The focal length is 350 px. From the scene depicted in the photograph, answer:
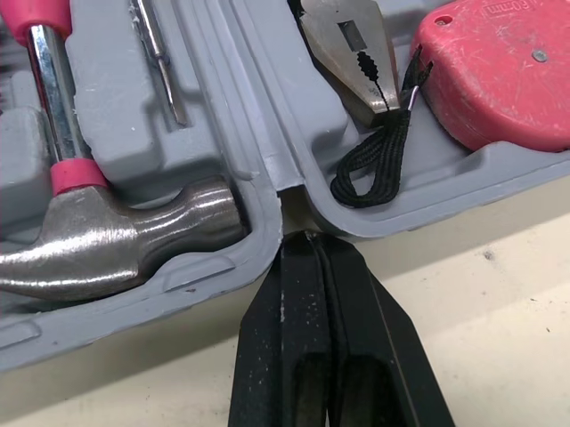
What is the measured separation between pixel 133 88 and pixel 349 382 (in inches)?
3.55

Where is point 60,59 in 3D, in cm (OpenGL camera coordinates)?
(-6.5, 4.5, -9.9)

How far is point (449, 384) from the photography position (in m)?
0.091

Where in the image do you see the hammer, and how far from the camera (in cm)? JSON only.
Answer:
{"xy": [108, 237], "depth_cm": 8.1}

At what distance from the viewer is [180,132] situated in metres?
0.095

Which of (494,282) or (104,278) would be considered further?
(494,282)

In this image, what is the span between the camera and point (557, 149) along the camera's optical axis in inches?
3.78

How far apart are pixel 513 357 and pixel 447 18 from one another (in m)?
0.101

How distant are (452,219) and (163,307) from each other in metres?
0.084

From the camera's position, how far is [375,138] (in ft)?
0.329

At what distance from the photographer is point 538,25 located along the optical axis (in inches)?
4.16

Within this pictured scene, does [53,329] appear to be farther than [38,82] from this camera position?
No

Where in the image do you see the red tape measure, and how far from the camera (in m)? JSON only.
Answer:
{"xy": [500, 76], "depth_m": 0.098}

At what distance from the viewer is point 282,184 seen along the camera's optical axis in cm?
8.7

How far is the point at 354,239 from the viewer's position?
0.303 ft

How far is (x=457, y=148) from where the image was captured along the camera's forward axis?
108 mm

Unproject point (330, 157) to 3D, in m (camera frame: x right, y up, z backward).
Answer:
(0.012, 0.016, -0.099)
